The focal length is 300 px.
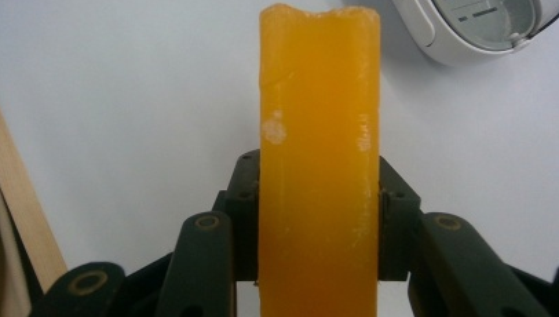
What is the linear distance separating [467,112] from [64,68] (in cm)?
28.4

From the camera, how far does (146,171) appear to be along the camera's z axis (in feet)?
0.659

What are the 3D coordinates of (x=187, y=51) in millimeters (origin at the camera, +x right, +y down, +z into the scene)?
(-64, -75, 211)

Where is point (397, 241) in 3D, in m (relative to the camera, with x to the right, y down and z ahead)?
(0.030, 0.021, 0.077)

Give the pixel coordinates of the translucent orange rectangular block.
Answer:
(320, 163)

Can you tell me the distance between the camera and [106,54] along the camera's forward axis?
0.686 feet

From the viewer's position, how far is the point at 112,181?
0.200m

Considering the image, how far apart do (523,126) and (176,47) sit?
0.253 metres

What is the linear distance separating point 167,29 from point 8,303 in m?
0.225

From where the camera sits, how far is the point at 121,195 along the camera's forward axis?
0.199 meters

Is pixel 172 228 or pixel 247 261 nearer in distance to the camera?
pixel 247 261

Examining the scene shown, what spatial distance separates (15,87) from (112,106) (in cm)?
6.6

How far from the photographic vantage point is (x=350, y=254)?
7.5 cm

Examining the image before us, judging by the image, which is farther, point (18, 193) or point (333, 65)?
point (18, 193)

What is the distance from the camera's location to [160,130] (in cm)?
20.4

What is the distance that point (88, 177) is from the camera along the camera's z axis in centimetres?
20.0

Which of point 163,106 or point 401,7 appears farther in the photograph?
point 163,106

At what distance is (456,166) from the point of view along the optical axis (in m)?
0.205
